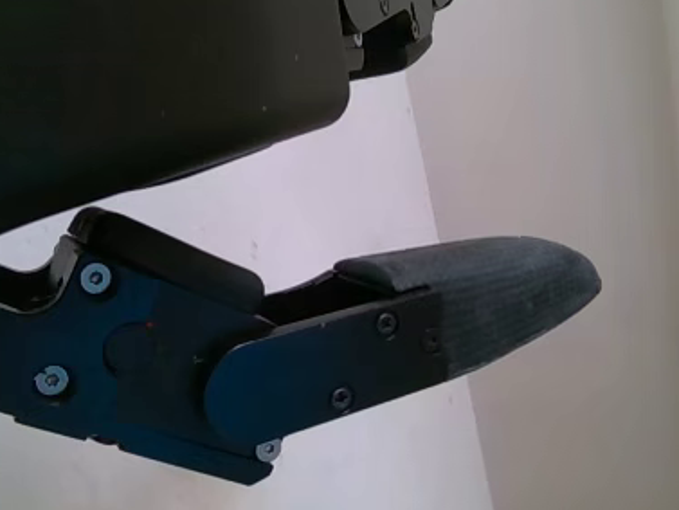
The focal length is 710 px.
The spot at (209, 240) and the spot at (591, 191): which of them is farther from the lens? spot at (591, 191)
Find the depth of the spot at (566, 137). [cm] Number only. 47.7
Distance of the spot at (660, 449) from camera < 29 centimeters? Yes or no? No
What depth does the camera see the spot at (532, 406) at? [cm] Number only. 54.7
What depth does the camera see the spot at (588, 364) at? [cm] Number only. 52.7
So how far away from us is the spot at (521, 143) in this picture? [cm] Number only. 48.4
